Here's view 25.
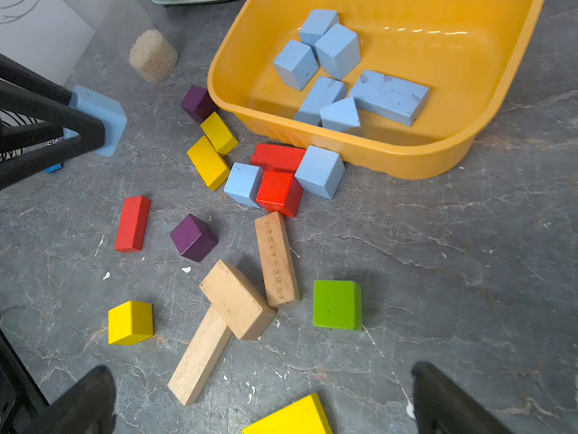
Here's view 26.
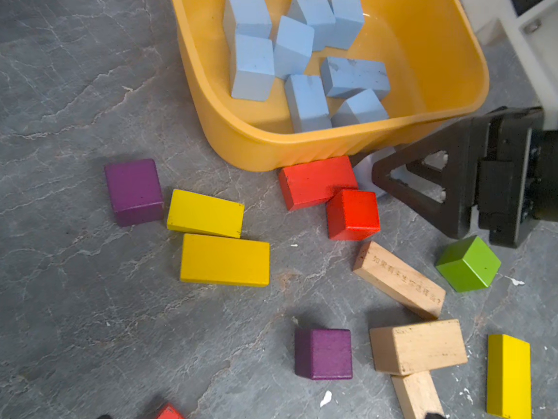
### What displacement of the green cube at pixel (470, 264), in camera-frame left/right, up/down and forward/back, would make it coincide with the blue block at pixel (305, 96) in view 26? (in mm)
left: 130 mm, then up: 128 mm, then forward: 9 mm

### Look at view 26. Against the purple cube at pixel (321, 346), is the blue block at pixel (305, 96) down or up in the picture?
up

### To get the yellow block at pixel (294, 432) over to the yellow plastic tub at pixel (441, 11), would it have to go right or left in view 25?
right

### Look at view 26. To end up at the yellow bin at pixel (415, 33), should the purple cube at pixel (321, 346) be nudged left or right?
right

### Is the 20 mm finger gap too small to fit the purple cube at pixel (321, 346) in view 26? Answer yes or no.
yes

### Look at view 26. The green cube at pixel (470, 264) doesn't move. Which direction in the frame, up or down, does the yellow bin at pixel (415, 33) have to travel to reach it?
down

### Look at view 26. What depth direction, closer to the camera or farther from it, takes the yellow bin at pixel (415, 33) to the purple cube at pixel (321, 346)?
closer

